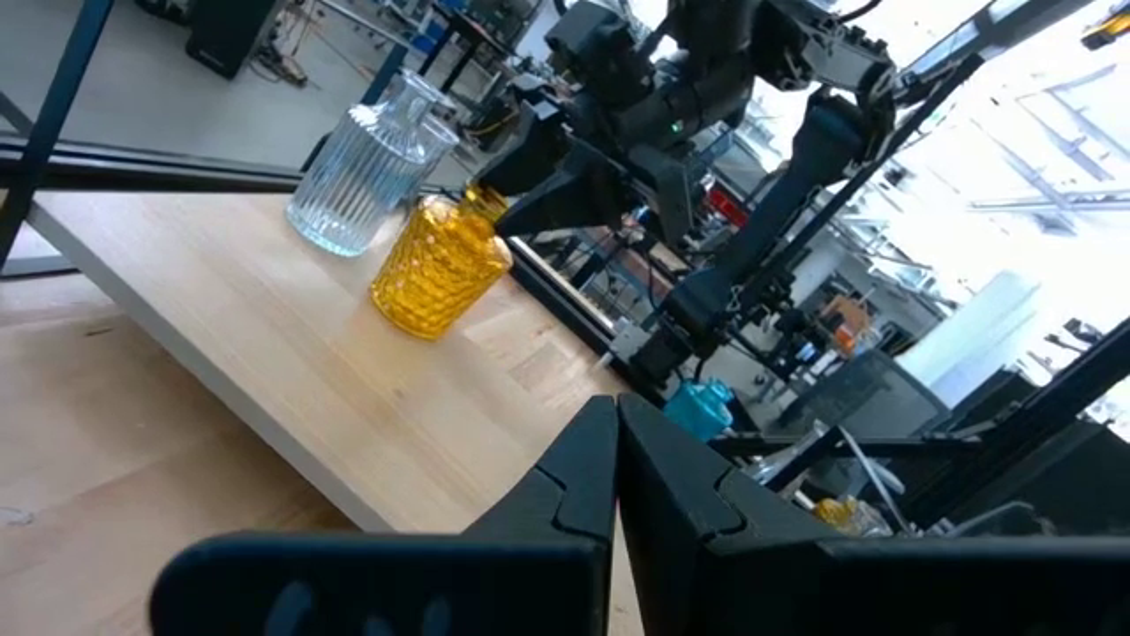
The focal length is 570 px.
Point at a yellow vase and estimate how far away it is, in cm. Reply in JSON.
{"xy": [449, 258], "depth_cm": 36.5}
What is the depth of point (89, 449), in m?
0.232
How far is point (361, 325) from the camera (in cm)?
34.9
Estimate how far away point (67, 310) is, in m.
0.276
